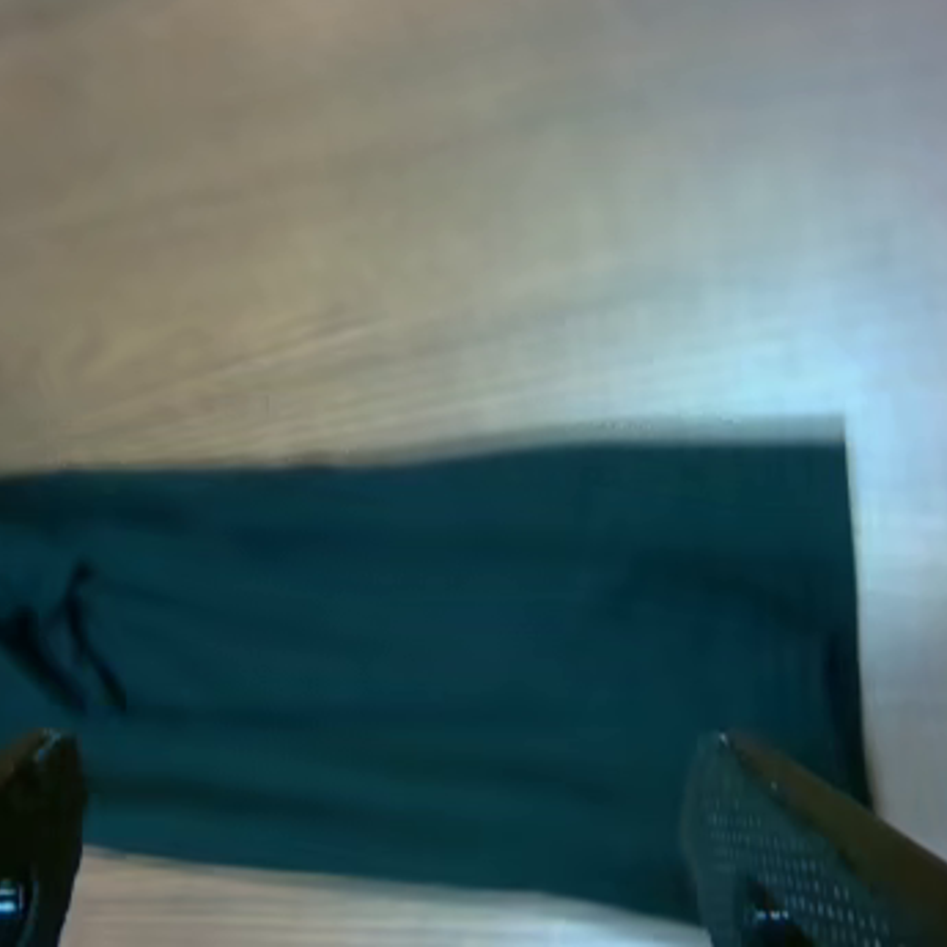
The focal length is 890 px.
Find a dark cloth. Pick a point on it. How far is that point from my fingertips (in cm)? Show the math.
Where the fingertips would meet: pixel (380, 775), depth ≈ 9.5 cm
Dark cloth: pixel (385, 671), depth ≈ 45.6 cm
Forward = object depth − fingertip depth = 45.6 − 9.5 = 36.1 cm
Right of the fingertips ≈ 0.2 cm
Down from the fingertips ≈ 7.9 cm
Distance = √(forward² + right² + down²) = √(36.1² + 0.2² + 7.9²) = 37.0 cm
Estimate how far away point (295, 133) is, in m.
0.529
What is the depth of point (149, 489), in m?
0.538
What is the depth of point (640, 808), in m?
0.391
